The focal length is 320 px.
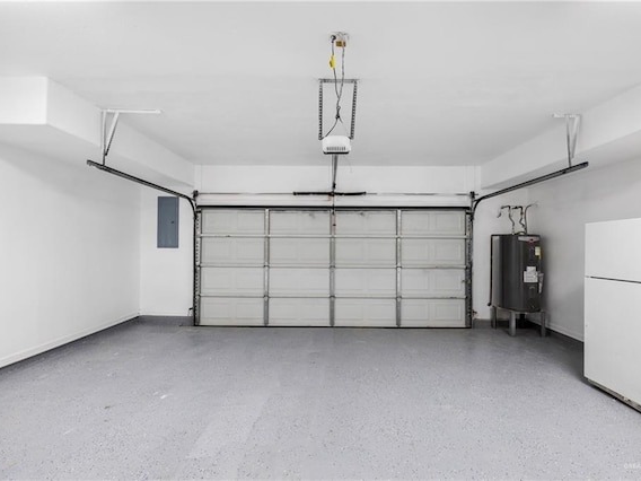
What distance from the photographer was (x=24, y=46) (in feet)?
6.99

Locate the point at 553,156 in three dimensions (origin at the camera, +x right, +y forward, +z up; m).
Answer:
(2.48, 3.39, 0.89)

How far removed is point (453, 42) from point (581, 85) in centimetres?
131

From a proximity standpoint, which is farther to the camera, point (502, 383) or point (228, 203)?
point (228, 203)

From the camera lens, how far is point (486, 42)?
76.5 inches

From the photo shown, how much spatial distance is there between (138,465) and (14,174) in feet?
10.5

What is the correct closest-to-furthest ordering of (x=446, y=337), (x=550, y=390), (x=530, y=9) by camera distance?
1. (x=530, y=9)
2. (x=550, y=390)
3. (x=446, y=337)

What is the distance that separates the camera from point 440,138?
3.81 metres

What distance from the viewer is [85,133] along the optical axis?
295 centimetres

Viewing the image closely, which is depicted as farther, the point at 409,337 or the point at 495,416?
the point at 409,337

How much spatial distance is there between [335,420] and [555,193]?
14.4 ft

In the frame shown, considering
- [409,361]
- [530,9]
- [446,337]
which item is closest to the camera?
[530,9]

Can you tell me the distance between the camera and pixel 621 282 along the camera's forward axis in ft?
8.56

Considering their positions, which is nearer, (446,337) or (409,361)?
(409,361)

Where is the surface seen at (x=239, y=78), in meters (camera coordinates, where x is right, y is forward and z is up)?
(-0.61, 2.45, 1.22)

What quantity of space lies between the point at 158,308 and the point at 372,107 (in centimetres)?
466

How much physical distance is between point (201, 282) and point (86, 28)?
396 cm

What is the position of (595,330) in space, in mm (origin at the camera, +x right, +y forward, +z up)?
(2474, 2862, -808)

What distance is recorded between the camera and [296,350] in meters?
4.03

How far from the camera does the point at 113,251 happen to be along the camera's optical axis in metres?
4.87

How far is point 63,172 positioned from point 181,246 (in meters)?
1.89

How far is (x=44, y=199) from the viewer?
3.74 m

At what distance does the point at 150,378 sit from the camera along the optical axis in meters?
3.17
